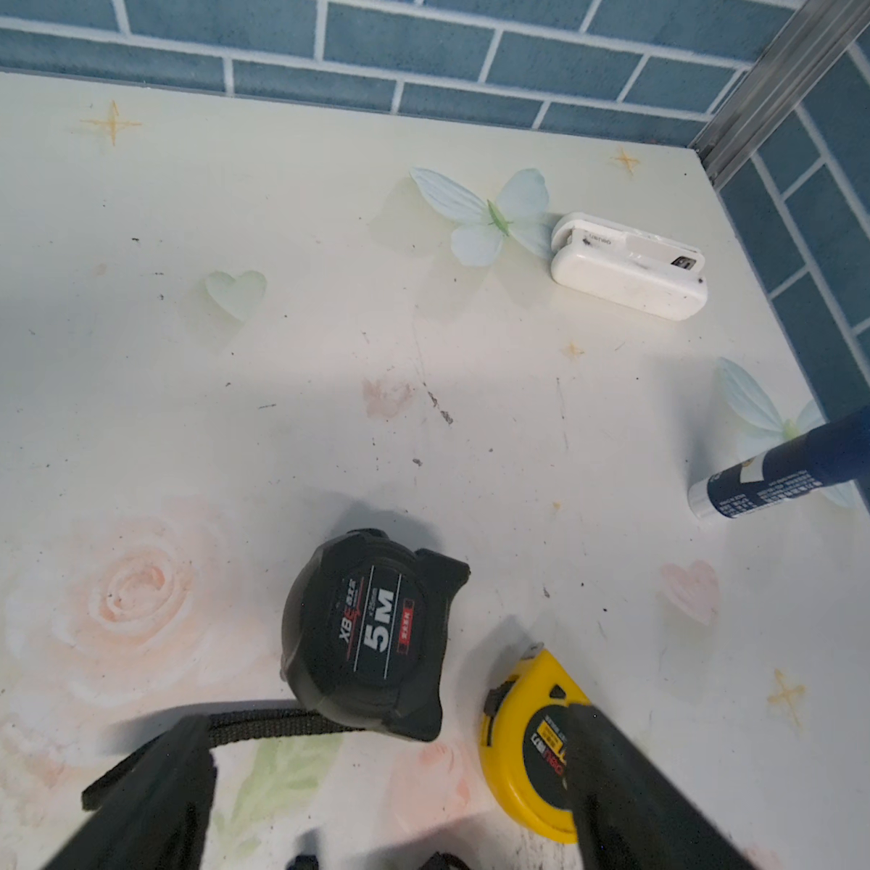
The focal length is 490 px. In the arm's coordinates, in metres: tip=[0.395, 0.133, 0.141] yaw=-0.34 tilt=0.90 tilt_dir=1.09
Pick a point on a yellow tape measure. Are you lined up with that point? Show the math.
Yellow tape measure: pixel (522, 744)
Going straight down, the gripper lands at: (335, 711)
Gap right in the image: about 0.078 m
Gap up in the image: about -0.011 m
Image right, in the arm's axes = (cos(yaw), sin(yaw)) = (cos(-0.34), sin(-0.34)) = (0.943, -0.333)
Image up, in the arm's axes = (-sin(yaw), cos(yaw)) = (0.333, 0.943)
Move = gap right * image right + gap up * image up = 0.078 * (0.943, -0.333) + (-0.011) * (0.333, 0.943) = (0.070, -0.036) m
New position = tip + move = (0.395, 0.133) + (0.070, -0.036) = (0.465, 0.097) m
Length of the move = sqrt(0.070^2 + (-0.036)^2) = 0.079 m
Lined up (within 0.02 m)? 0.079 >= 0.02, so no
